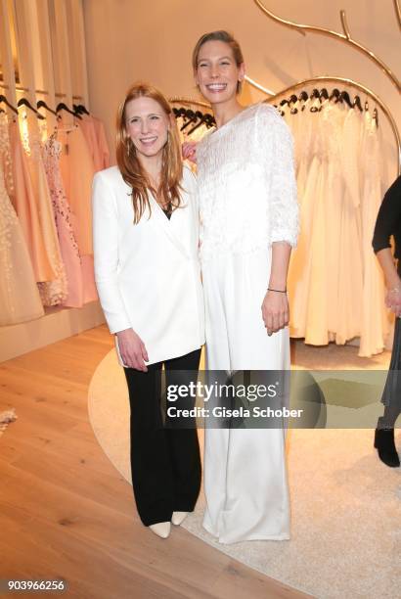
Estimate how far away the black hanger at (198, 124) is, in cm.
350.2
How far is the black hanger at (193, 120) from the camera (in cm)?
356.4
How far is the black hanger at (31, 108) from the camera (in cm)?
351.8
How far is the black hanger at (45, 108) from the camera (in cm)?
366.2
